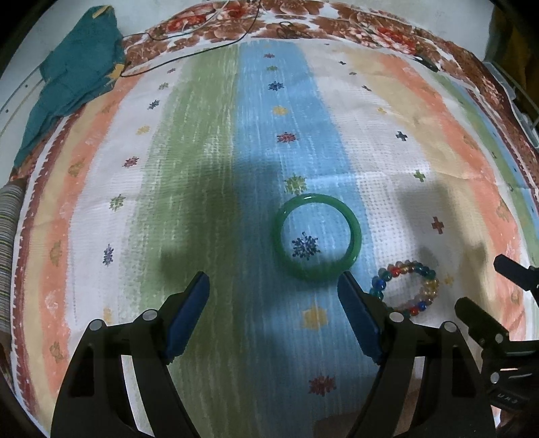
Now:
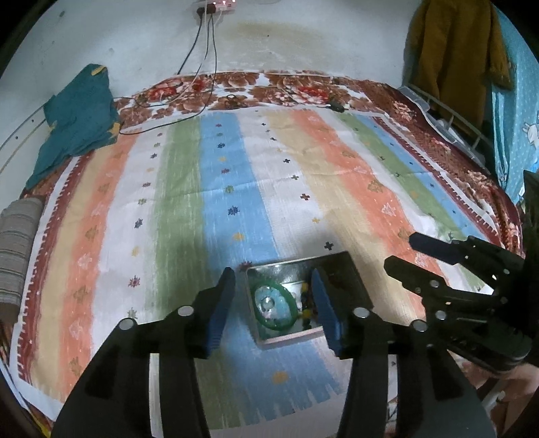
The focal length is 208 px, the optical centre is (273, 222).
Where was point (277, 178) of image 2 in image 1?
[391, 173]
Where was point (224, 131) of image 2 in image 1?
[279, 64]
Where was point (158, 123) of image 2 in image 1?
[174, 56]
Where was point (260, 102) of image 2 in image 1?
[330, 35]
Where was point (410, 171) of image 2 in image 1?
[517, 184]
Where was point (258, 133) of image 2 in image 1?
[339, 74]
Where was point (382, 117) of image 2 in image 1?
[474, 92]
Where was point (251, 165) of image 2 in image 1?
[339, 131]
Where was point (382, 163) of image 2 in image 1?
[496, 164]
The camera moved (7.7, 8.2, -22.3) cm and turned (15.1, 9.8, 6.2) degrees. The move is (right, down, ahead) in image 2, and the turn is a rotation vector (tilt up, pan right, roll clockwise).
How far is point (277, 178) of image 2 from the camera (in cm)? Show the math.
Match in image 1: (391, 173)
Lens distortion: too large to triangulate
Depth by eye ≈ 43.6 cm
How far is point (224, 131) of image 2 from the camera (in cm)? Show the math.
Match in image 1: (279, 64)
Lens distortion: too large to triangulate
Depth by eye ≈ 55.8 cm
